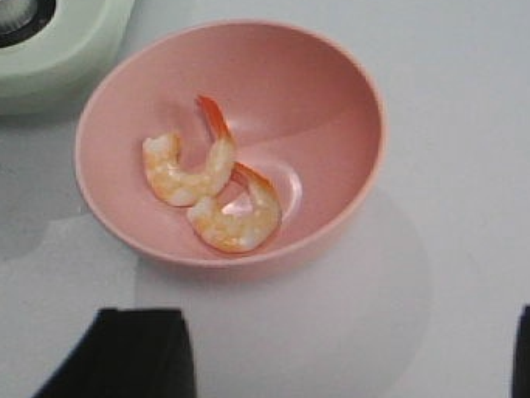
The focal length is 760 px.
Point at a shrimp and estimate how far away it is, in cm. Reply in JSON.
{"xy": [233, 233], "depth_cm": 35.5}
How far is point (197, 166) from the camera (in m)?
0.37
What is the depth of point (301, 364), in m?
0.33
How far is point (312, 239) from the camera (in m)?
0.30
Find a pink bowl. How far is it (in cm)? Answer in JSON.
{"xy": [301, 104], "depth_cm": 38.4}
